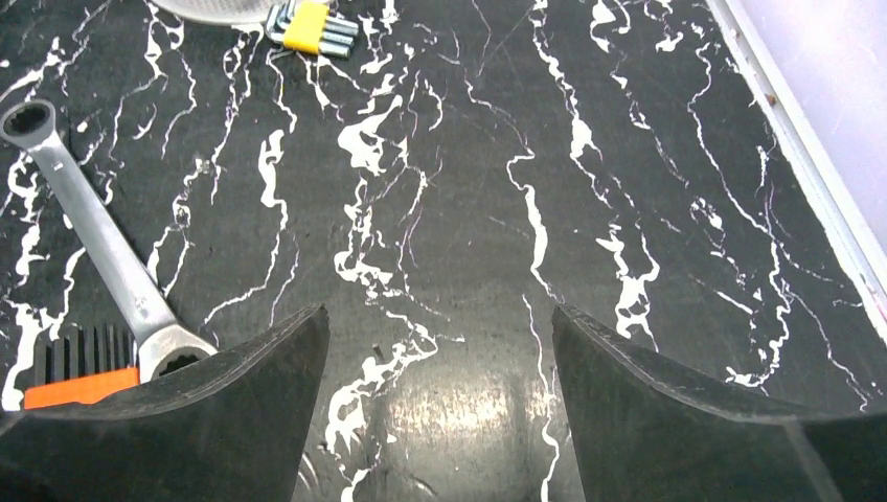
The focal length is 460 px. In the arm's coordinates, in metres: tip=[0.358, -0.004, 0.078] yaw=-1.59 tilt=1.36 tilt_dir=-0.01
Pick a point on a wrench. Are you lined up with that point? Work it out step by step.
Wrench: pixel (99, 246)
Going straight down, the gripper lands at: (444, 364)
Offset right in the image ~ -0.177 m
Offset up in the image ~ 0.062 m
Image right, in the arm's axes = (cos(yaw), sin(yaw)) = (cos(-1.59), sin(-1.59)) = (-0.019, -1.000)
Image up, in the arm's axes = (-sin(yaw), cos(yaw)) = (1.000, -0.019)
Move = offset right * image right + offset up * image up = -0.177 * (-0.019, -1.000) + 0.062 * (1.000, -0.019) = (0.065, 0.176) m
New position = tip + move = (0.358, -0.004) + (0.065, 0.176) = (0.423, 0.172) m
Length of the move = sqrt(0.065**2 + 0.176**2) = 0.188 m
Lined up (within 0.02 m)? 0.188 >= 0.02, so no
